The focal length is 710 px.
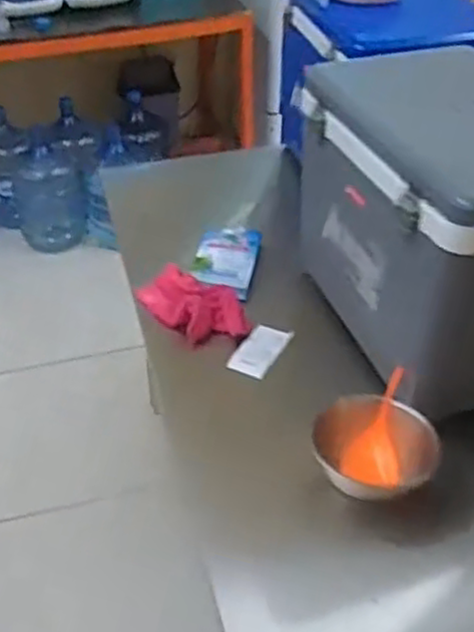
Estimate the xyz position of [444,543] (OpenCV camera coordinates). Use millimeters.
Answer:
(316, 347, 1103)

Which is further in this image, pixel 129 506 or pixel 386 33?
pixel 129 506

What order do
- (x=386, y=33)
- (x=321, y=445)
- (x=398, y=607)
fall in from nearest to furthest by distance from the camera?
(x=321, y=445) → (x=398, y=607) → (x=386, y=33)

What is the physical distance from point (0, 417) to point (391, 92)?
4.987 feet

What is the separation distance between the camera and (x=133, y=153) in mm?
2867

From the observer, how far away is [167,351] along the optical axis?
1.280 metres

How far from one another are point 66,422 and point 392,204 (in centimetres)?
140.0

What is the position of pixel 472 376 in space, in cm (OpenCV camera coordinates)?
(34.7, 9.1, 108.0)

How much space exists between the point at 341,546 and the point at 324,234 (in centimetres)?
52.2

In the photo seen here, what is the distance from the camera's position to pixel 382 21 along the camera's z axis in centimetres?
148.8

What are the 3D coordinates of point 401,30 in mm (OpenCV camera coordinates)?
(322, -562, 1456)

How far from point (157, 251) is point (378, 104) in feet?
4.192

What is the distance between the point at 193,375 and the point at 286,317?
7.95 inches

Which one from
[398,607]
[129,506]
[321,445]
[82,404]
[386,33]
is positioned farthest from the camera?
[82,404]

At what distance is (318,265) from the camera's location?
1.299m

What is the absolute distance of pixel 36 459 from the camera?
6.621 ft

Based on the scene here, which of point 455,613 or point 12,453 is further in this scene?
point 12,453

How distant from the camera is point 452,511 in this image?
3.625 feet

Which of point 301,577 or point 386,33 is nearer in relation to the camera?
point 301,577

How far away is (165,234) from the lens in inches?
93.28

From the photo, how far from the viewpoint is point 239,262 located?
1436 mm

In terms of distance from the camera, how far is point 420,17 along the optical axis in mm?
1498

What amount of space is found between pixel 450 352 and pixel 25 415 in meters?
1.455
